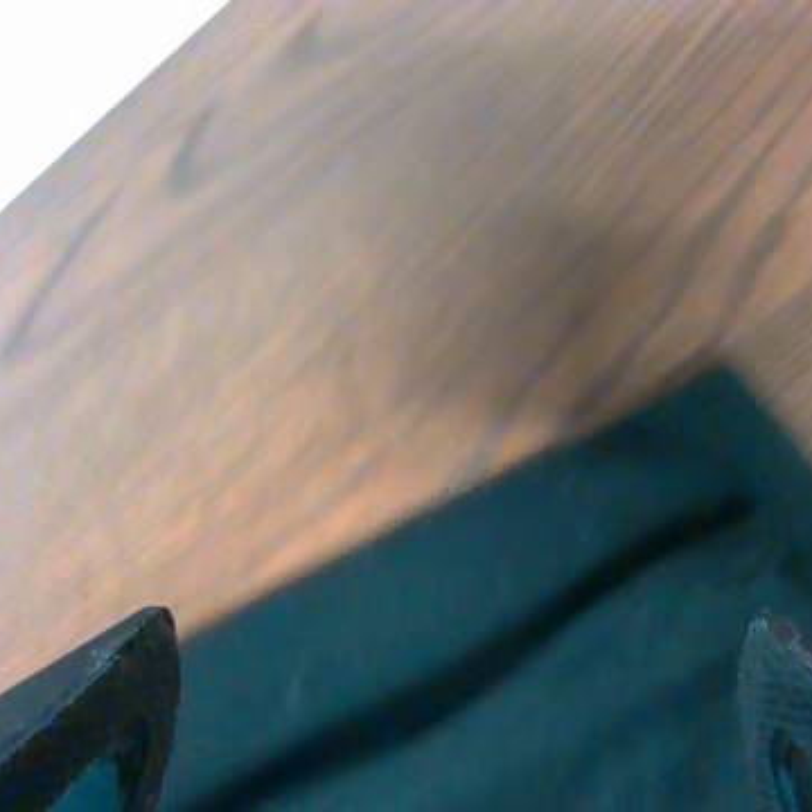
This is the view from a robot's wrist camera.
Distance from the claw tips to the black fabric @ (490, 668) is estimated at 175 mm.
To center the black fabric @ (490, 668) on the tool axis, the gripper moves 10 mm to the right and 122 mm down.
